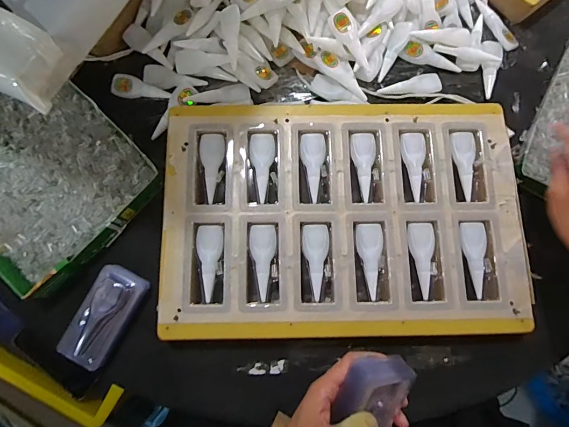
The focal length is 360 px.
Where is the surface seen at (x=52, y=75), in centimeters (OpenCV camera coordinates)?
(-22.0, -13.2, 34.6)

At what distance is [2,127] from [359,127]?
462 mm

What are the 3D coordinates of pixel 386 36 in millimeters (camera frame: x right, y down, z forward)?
(139, -241, 495)

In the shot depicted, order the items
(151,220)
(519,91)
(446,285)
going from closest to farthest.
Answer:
1. (446,285)
2. (151,220)
3. (519,91)

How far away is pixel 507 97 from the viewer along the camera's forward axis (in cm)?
49.9

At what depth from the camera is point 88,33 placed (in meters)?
0.359

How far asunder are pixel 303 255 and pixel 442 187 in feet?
0.607

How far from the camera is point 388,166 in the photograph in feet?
1.441

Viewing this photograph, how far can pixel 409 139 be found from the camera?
449 mm

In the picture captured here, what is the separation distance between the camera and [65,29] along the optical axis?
342 millimetres

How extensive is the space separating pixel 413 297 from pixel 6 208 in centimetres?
49.4

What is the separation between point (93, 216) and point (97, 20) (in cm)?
21.8

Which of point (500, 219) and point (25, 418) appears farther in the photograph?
point (25, 418)

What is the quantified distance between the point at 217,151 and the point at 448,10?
1.244 ft

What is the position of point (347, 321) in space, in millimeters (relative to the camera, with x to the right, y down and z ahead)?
(70, 120, 403)

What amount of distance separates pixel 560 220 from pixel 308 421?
0.313 metres

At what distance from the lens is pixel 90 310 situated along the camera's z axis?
40.7 centimetres

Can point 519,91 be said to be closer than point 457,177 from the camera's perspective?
No

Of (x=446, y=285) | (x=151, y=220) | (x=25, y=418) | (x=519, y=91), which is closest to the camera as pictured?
(x=446, y=285)

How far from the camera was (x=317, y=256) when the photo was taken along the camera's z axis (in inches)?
16.56

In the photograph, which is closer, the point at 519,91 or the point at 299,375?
the point at 299,375

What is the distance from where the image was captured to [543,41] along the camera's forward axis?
0.514 m

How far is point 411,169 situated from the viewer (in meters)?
0.443
